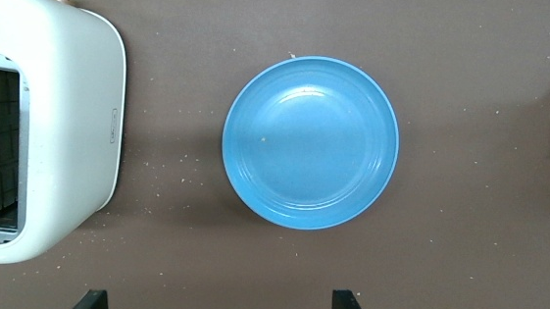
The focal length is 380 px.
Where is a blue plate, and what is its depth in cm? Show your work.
Position in the image: (311, 135)
Endpoints: (223, 143), (398, 143)
Span in the image = 398 - 223 = 175 px
Physical span ~ 19.7 cm
Depth = focal length * physical span / span in the image = 380 * 19.7 / 175 = 42.8 cm
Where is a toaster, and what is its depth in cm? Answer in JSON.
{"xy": [38, 62], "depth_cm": 27.7}
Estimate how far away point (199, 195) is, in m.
0.465
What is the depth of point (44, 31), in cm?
27.6
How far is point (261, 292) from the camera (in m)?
0.492
